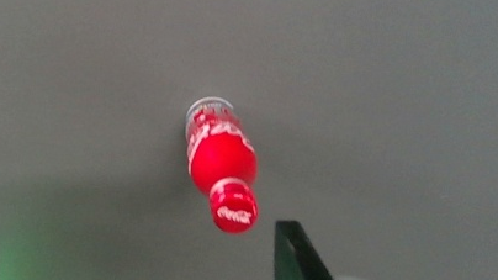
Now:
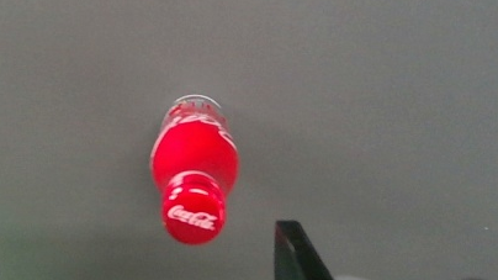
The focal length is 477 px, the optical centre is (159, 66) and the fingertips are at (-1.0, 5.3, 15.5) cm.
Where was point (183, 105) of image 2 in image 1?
[204, 110]
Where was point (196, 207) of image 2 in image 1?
[236, 207]
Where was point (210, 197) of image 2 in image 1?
[245, 200]
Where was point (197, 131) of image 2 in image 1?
[227, 142]
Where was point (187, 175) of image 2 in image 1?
[227, 183]
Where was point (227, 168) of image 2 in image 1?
[251, 171]
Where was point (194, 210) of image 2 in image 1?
[235, 209]
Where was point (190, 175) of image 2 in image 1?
[229, 183]
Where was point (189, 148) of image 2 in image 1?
[222, 159]
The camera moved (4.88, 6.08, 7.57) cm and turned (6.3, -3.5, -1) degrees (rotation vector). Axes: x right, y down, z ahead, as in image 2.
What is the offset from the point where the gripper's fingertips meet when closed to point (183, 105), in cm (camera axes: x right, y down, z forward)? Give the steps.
Match in image 1: (204, 110)
Lens distortion: small
With the camera's turn undone = (204, 110) rotated by (-6.3, 3.5, 1) degrees = (233, 165)
Disparity in y = 165 - 105 = 60 px
Pixels from centre = 165 - 66 = 99 px
Depth = (focal length * move down - pixels from centre * move ahead) / disparity = (477 * 6.08 - 99 * 7.57) / 60 = (2900.16 - 749.43) / 60 = 2150.73 / 60 = 35.8 cm
Right of the camera = (x - centre x) * depth / focal length = (183 - 159) * 35.8 / 477 = 1.8 cm
Down from the camera = (y - centre y) * depth / focal length = (105 - 66) * 35.8 / 477 = 2.9 cm
From the fingertips = (right, down, depth) - fingertips = (1.8, 2.9, 35.8) - (-1.0, 5.3, 15.5) = (2.8, -2.4, 20.3) cm
Is that point where the fingertips would close? no
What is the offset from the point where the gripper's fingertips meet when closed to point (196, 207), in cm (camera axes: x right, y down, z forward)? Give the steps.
Match in image 1: (236, 207)
Lens distortion: small
With the camera's turn undone = (236, 207) rotated by (-6.3, 3.5, 1) degrees = (267, 270)
Disparity in x = 267 - 196 = 71 px
Pixels from centre = 267 - 159 = 108 px
Depth = (focal length * move right - pixels from centre * move ahead) / disparity = (477 * 4.88 - 108 * 7.57) / 71 = (2327.76 - 817.56) / 71 = 1510.2 / 71 = 21.3 cm
Right of the camera = (x - centre x) * depth / focal length = (196 - 159) * 21.3 / 477 = 1.7 cm
Down from the camera = (y - centre y) * depth / focal length = (207 - 66) * 21.3 / 477 = 6.3 cm
From the fingertips = (right, down, depth) - fingertips = (1.7, 6.3, 21.3) - (-1.0, 5.3, 15.5) = (2.7, 1.0, 5.8) cm
Is that point where the fingertips would close? no
